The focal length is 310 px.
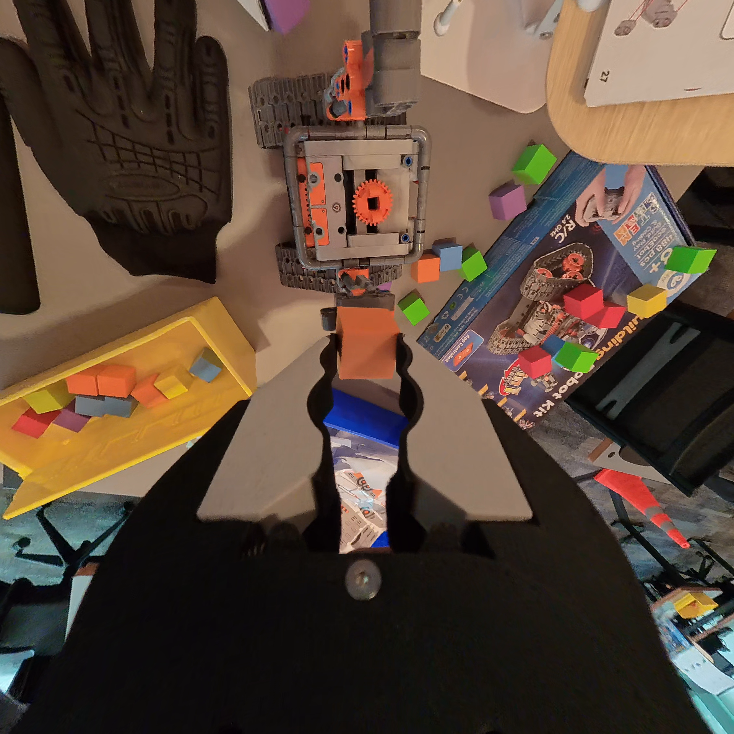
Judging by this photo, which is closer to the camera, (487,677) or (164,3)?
(487,677)

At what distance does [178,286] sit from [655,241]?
1.717ft

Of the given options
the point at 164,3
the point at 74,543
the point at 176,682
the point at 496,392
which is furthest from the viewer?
the point at 74,543

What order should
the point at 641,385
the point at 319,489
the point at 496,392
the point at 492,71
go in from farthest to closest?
the point at 641,385
the point at 496,392
the point at 492,71
the point at 319,489

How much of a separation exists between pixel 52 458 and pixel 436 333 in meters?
0.471

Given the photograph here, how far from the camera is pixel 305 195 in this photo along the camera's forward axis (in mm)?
212

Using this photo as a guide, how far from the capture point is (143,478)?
0.441 metres

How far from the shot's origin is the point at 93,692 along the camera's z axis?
1.52 inches

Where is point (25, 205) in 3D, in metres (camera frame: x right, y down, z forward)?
(-0.295, -0.140, 0.266)

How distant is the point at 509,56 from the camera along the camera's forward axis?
0.913ft

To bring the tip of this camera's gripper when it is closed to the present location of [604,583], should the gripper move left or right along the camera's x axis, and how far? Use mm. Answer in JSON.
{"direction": "right", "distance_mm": 40}

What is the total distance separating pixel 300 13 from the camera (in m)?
0.204

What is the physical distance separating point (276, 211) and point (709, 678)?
496.9 centimetres

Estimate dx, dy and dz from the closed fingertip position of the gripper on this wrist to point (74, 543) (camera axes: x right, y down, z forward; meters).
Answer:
(-1.815, 1.108, 1.760)

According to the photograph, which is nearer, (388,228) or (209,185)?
(388,228)

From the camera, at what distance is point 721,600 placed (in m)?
3.493

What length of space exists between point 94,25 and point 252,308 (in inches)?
8.81

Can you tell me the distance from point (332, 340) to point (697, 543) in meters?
6.222

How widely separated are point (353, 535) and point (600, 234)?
19.41 inches

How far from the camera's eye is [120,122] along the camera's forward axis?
0.760 feet

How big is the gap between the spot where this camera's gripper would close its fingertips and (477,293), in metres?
0.251

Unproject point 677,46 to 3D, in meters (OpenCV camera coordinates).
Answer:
(0.135, -0.140, 0.134)

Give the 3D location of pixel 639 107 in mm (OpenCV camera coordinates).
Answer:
(135, -129, 152)

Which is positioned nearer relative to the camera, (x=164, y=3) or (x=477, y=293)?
(x=164, y=3)

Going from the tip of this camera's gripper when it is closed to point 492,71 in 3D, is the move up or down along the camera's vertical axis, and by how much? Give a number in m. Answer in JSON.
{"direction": "up", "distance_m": 0.255}

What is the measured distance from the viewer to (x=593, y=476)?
2731 millimetres

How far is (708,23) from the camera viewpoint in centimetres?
12.8
